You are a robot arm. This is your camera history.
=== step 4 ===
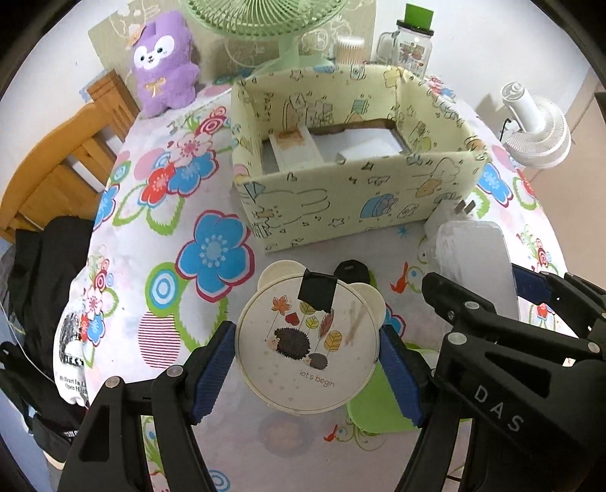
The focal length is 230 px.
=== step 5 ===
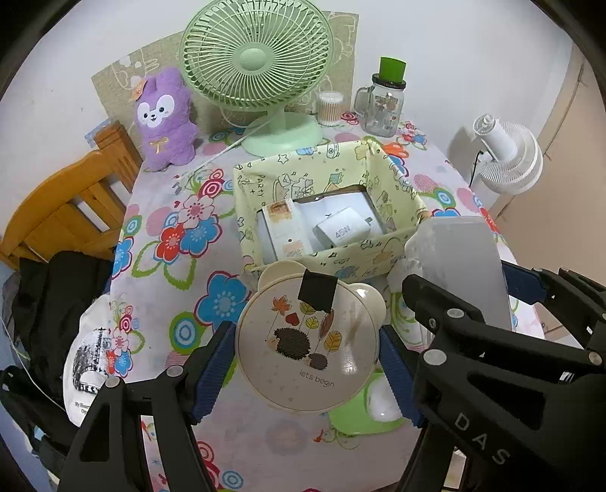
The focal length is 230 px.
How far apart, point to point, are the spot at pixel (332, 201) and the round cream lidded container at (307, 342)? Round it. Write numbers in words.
twenty-eight centimetres
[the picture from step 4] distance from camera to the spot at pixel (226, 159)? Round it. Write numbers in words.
twenty-six centimetres
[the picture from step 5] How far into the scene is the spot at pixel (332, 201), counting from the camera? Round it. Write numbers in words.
thirty-five centimetres
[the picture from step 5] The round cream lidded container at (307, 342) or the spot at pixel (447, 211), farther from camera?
the spot at pixel (447, 211)
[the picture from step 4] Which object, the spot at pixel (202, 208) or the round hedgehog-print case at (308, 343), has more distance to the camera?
the spot at pixel (202, 208)
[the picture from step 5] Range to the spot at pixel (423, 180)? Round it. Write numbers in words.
thirty-nine centimetres
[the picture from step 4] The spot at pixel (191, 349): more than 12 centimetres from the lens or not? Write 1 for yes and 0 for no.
1
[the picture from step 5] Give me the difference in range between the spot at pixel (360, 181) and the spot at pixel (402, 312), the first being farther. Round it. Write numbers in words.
six centimetres
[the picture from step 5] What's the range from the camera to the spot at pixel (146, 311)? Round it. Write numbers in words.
twenty-eight centimetres
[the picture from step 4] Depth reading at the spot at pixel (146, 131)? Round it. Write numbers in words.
thirty-one centimetres
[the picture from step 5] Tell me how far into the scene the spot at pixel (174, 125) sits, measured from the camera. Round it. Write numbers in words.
thirty-five centimetres
